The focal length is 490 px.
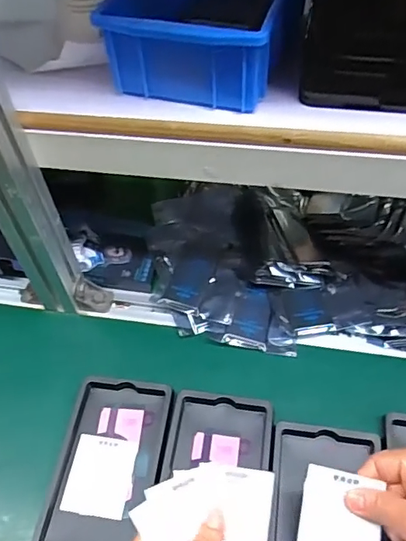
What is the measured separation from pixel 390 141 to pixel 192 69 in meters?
0.153

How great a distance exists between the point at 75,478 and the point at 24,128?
30.7 cm

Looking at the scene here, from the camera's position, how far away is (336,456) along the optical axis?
0.435m

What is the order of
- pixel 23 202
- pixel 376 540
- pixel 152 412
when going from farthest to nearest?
pixel 152 412
pixel 23 202
pixel 376 540

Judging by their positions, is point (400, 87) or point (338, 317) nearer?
point (400, 87)

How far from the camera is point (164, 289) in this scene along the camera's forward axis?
0.536 metres

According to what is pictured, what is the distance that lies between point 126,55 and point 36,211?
15.7 centimetres

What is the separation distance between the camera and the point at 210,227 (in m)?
0.588

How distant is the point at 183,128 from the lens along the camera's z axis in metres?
0.384

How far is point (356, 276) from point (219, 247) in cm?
15.7

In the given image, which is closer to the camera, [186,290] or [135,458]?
[135,458]

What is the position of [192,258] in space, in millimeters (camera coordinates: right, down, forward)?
(-13, -14, 566)

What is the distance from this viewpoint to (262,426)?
0.452 meters

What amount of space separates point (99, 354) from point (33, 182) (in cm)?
20.3

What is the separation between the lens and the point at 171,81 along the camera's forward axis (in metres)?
0.383

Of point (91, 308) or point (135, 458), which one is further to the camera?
point (91, 308)

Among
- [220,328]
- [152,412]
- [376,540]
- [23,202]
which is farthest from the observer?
[220,328]

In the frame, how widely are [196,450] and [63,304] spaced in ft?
0.705

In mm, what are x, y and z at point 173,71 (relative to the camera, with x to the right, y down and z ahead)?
(-22, -149, 375)

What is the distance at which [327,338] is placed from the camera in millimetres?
522

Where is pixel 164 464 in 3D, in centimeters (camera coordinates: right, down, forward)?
(-3.4, 17.3, 43.2)

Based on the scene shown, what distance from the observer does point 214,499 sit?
13.91 inches

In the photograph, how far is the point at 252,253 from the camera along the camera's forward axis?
0.534m
